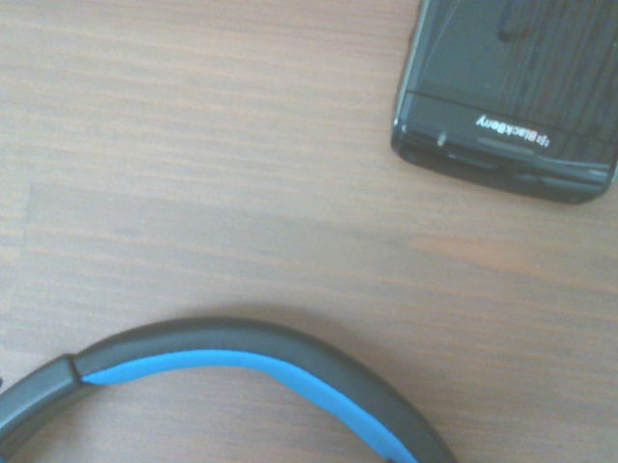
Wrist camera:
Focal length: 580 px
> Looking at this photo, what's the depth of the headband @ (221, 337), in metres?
0.122 metres
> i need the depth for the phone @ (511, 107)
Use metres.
0.132 metres
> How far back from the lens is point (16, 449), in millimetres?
138 millimetres
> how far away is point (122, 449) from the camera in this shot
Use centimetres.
14.2 centimetres
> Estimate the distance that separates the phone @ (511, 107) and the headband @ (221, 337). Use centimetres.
8.1 centimetres
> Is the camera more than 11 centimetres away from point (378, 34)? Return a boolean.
true
